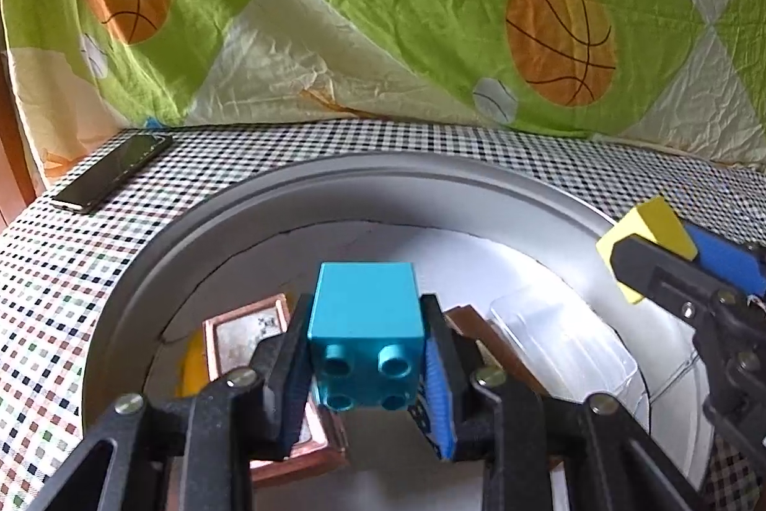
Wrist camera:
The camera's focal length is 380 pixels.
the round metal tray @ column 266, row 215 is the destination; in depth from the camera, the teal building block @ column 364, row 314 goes farther
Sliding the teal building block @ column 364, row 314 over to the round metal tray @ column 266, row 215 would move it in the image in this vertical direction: up.
